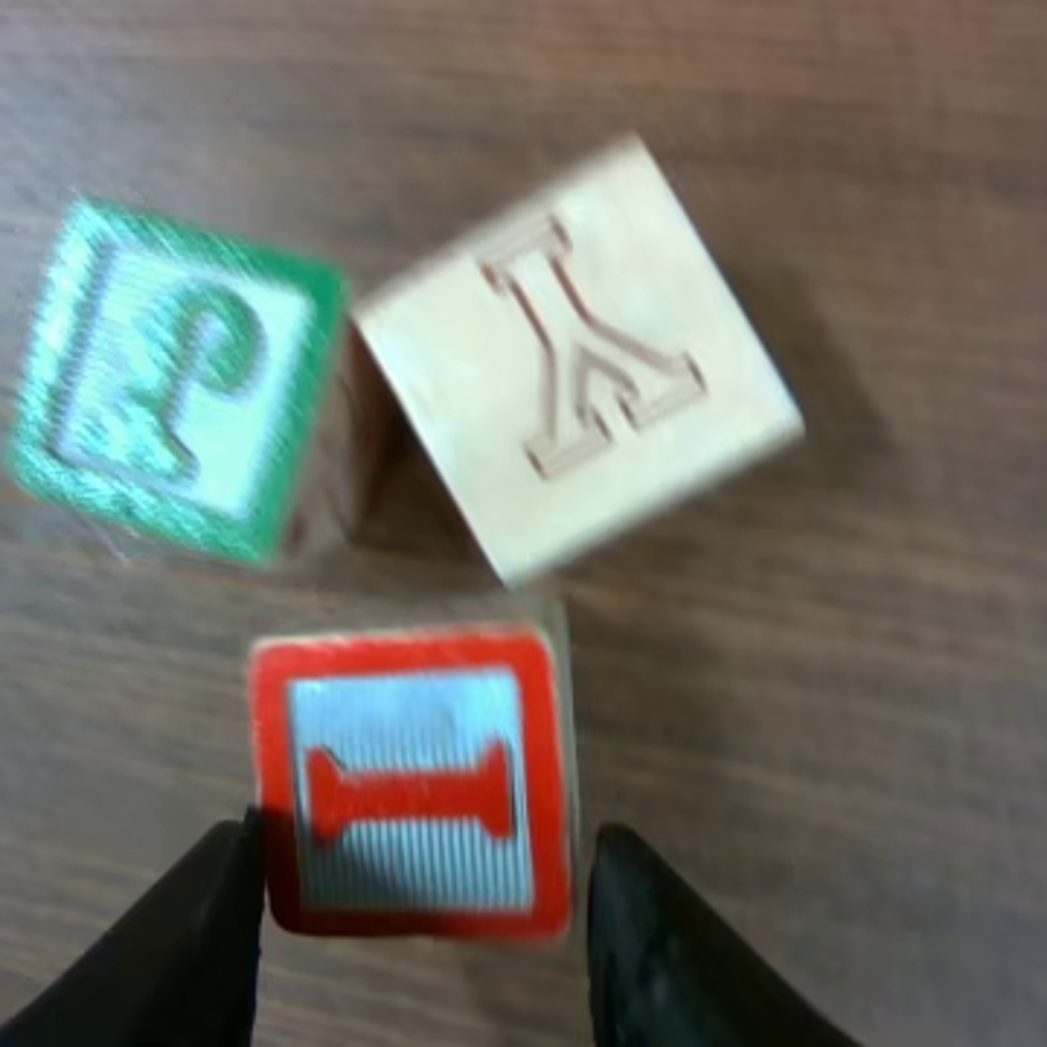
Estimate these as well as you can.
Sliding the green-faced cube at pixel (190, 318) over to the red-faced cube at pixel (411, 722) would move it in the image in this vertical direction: down.
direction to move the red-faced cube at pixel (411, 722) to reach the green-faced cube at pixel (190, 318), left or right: left
